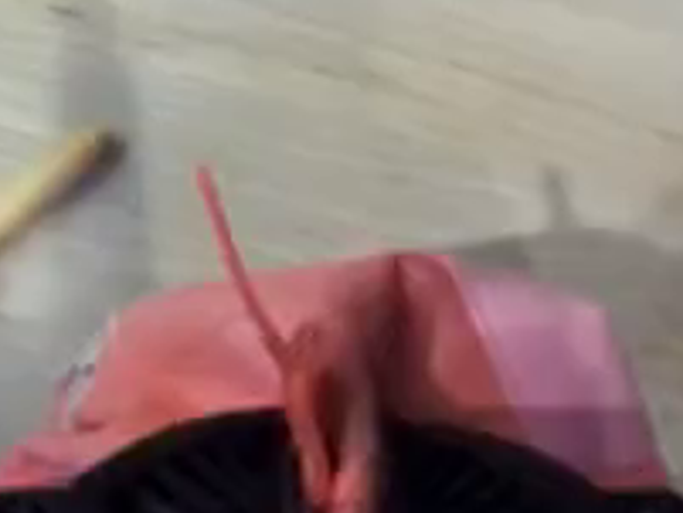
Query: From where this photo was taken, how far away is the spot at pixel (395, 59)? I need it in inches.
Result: 14.2
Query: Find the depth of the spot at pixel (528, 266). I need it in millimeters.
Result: 350
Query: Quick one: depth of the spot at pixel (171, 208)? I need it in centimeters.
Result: 38.3
